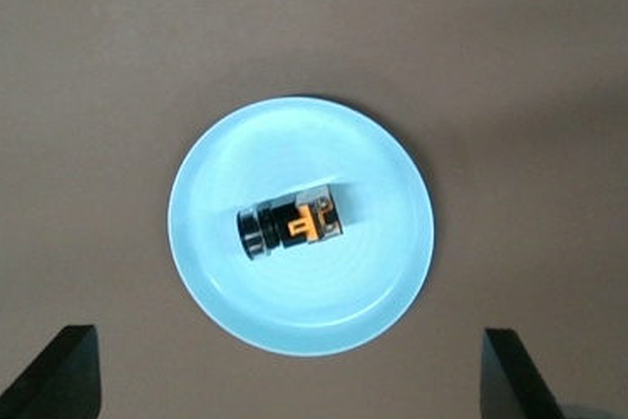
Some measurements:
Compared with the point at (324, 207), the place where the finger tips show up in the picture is lower.
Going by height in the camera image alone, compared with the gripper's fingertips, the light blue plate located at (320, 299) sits higher.
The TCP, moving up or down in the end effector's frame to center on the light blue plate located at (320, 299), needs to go 9.5 cm down.
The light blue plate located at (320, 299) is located 31.1 cm from the end effector's fingertips.
